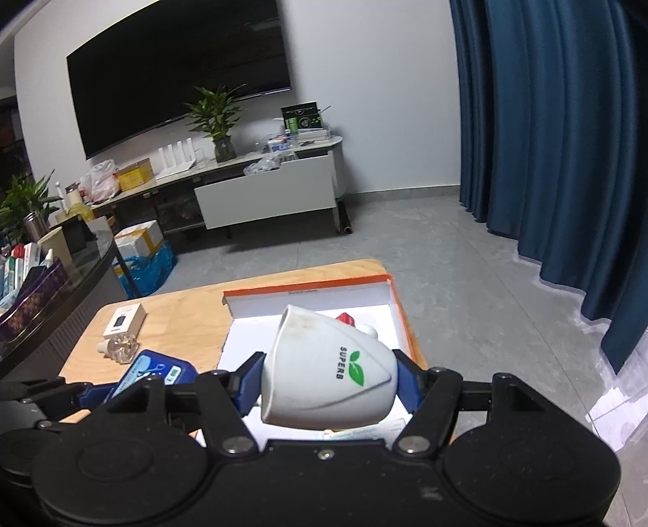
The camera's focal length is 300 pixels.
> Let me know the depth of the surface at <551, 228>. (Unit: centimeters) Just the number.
86.9
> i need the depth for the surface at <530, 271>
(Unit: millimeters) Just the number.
1027
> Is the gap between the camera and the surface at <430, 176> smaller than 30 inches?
No
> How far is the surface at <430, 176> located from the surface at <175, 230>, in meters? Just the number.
1.475
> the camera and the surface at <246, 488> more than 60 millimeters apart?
No
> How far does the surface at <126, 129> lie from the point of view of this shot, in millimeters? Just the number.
1335
